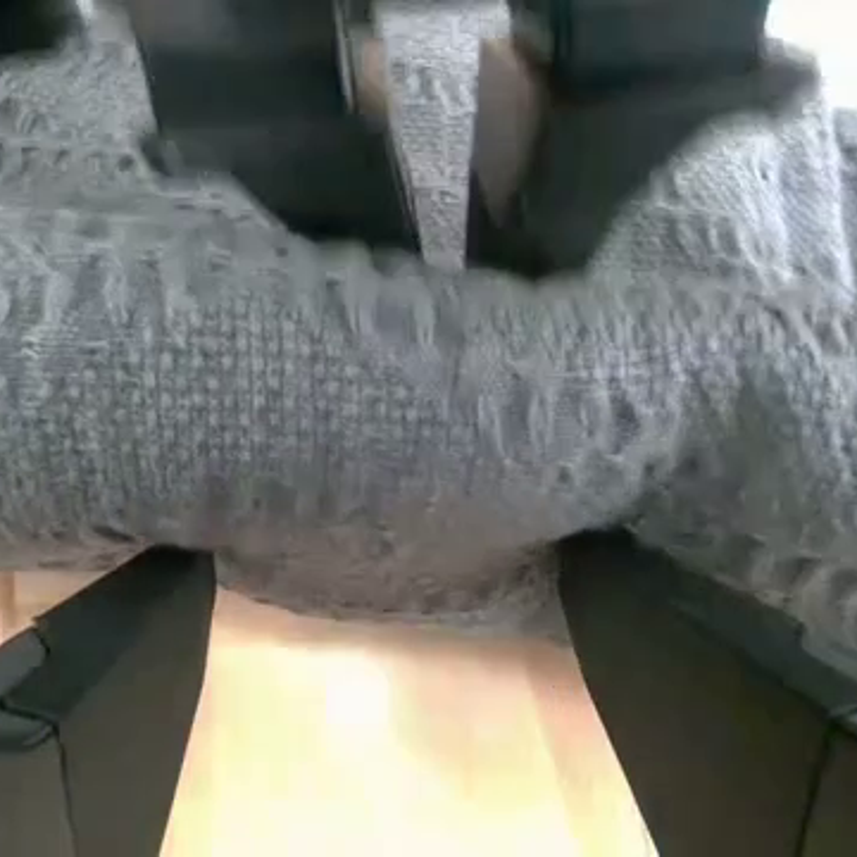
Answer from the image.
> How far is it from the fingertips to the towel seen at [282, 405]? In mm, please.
37
